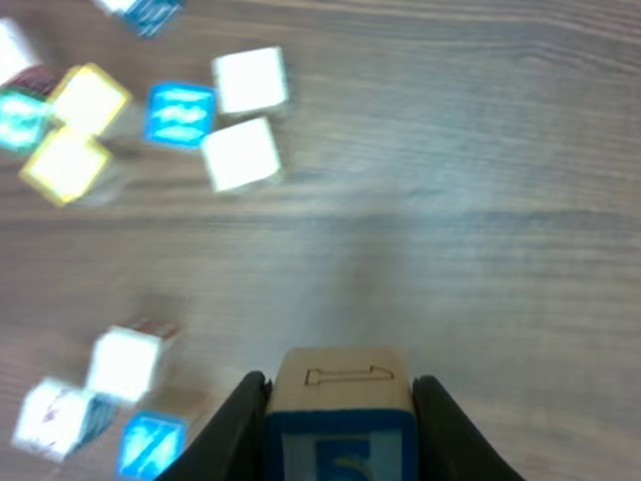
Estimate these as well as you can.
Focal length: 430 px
The nearer to the camera, of the spot at [568, 378] and the spot at [291, 389], is the spot at [291, 389].
Looking through the camera, the spot at [549, 279] is about 238 mm away.
In this image, the depth of the spot at [589, 360] is roughly 236 mm.
The distance between the camera and the spot at [110, 70] comes out to 268 mm.
Seen from the camera, the spot at [293, 150] lies at a depth of 255 mm.
By my estimate, the spot at [227, 46] is 259 mm from the camera.
